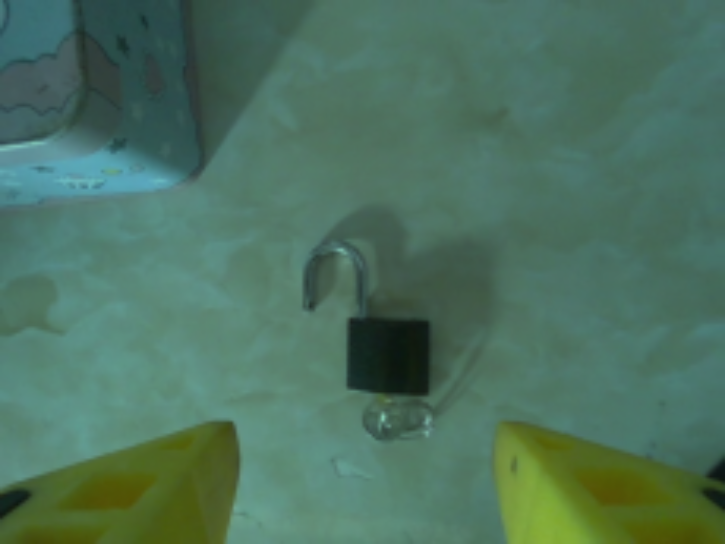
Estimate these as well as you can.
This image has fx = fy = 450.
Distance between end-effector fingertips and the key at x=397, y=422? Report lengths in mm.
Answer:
91 mm.
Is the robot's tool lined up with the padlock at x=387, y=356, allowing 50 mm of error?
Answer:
Yes.
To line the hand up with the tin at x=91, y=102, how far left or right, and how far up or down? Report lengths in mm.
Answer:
74 mm to the left, 63 mm up.
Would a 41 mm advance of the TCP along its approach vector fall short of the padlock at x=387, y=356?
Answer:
Yes.
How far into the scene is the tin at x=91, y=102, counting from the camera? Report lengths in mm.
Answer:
120 mm.
